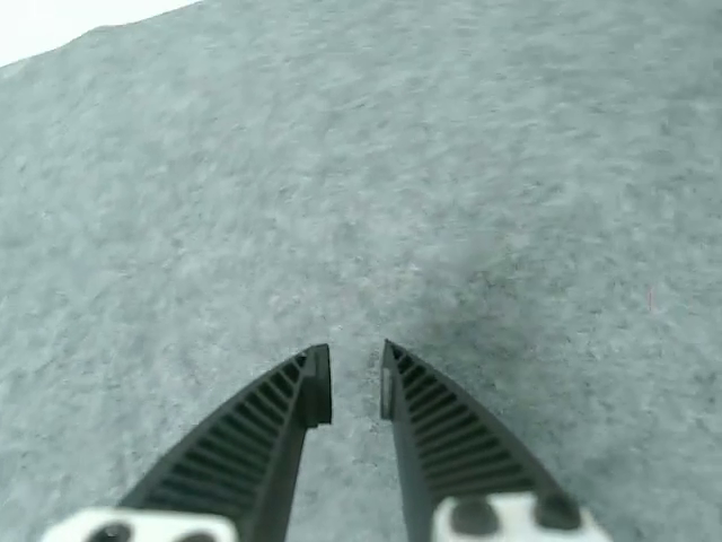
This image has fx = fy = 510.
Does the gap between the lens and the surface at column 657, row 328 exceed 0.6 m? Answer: No.
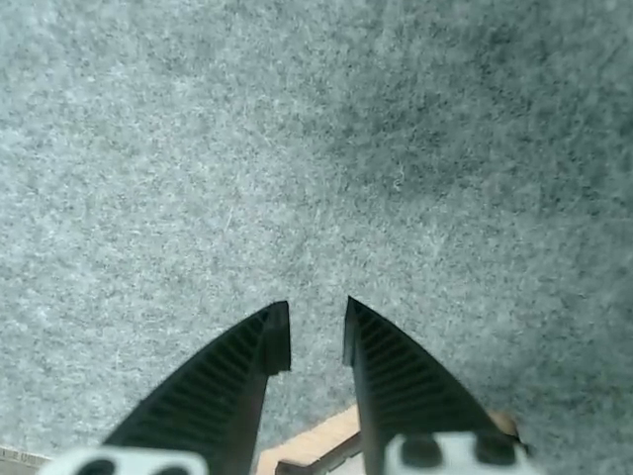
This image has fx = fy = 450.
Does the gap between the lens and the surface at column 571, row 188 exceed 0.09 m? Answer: Yes.
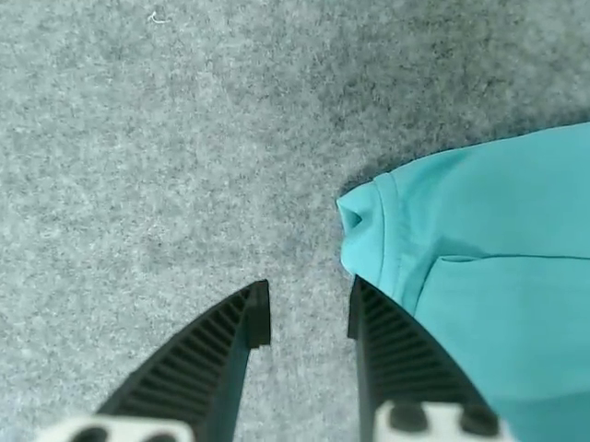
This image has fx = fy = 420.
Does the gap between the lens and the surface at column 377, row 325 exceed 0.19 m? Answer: No.
